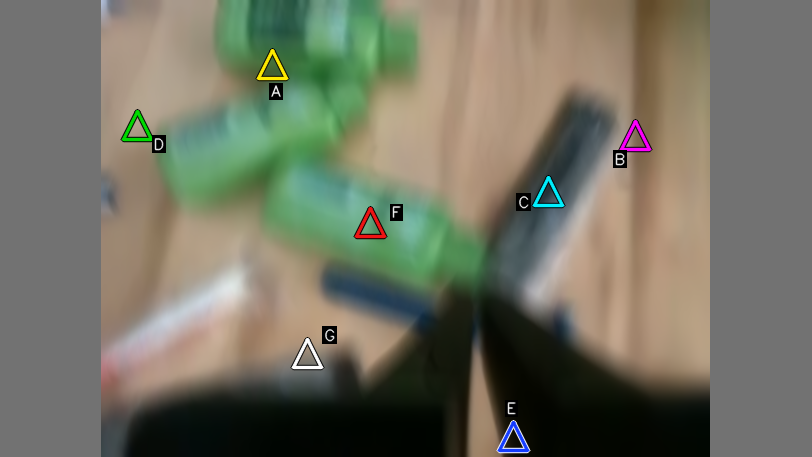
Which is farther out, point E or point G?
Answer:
point G
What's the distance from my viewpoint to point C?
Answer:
19.9 cm
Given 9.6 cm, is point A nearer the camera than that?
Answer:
no
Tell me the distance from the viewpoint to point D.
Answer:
22.9 cm
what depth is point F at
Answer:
17.6 cm
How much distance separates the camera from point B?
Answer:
21.3 cm
